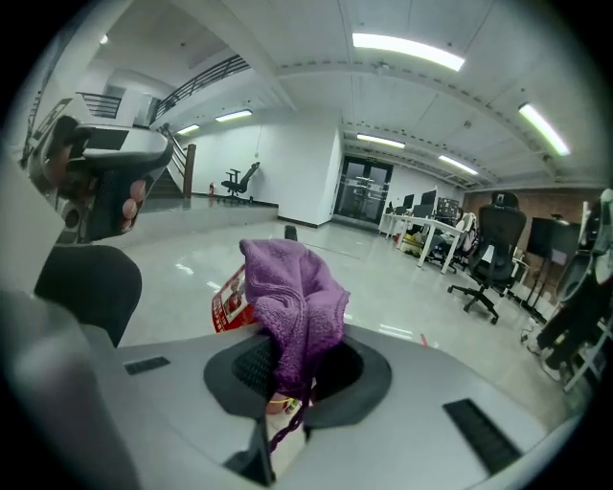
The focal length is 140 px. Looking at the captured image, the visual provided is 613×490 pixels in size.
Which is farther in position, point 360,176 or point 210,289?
point 360,176

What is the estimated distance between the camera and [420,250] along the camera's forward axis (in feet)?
8.33

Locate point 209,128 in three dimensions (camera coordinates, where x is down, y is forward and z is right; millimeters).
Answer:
(-3851, 3403, -3132)

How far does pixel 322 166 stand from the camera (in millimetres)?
2875

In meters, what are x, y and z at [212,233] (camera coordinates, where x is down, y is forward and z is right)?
(-0.155, 1.614, -1.158)

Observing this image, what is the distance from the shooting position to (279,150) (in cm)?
303.9

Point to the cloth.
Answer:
(292, 299)

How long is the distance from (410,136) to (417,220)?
2388mm

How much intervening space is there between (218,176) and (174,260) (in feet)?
12.84

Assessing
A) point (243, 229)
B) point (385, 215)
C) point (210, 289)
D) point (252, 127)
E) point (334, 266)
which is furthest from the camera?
point (385, 215)

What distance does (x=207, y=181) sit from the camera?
3.88m

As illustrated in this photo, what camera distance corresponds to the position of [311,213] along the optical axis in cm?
323.4

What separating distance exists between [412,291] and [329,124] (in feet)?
11.25

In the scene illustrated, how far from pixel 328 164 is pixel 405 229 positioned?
7.268 ft

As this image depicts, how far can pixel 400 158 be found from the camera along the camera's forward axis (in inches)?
149.05

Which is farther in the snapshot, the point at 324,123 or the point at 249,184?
the point at 249,184

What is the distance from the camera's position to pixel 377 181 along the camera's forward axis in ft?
15.31

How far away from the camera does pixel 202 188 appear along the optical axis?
399.2cm
